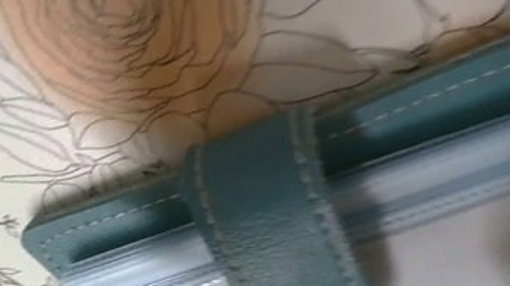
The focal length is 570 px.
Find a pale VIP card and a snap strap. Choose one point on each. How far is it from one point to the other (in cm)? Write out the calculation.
Pale VIP card: pixel (477, 272), depth ~ 10.3 cm
Snap strap: pixel (256, 191), depth ~ 8.6 cm
Difference in the image plane ~ 4.2 cm
Depth difference = 10.3 - 8.6 = 1.7 cm
Straight-line distance = sqrt(difference in the image plane**2 + depth difference**2) = sqrt(4.2**2 + 1.7**2) = 4.5 cm
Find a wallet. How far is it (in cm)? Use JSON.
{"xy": [311, 277], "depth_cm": 9.2}
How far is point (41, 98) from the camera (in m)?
0.096
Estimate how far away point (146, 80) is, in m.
0.094
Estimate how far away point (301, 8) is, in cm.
8.6
